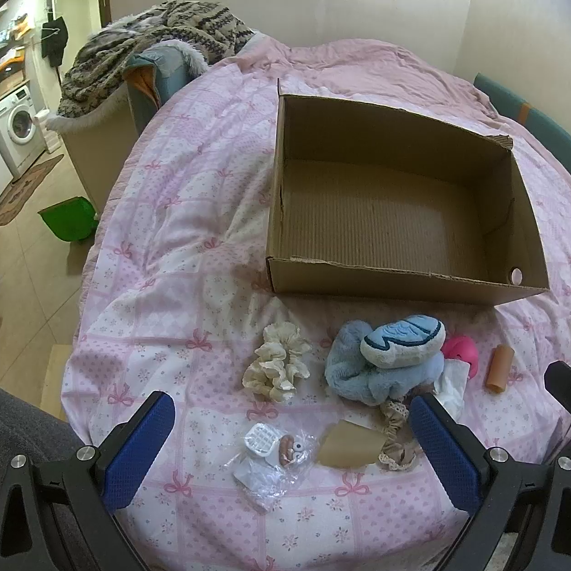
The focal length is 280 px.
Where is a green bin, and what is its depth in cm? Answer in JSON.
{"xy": [70, 219], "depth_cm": 79.4}
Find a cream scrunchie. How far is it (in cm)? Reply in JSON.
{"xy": [279, 367], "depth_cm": 20.7}
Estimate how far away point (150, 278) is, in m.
0.273
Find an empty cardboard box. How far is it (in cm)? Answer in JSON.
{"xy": [404, 273], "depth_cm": 19.3}
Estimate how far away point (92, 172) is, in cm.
65.6
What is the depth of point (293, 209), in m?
0.305
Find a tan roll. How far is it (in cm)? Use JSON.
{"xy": [500, 367], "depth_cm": 22.5}
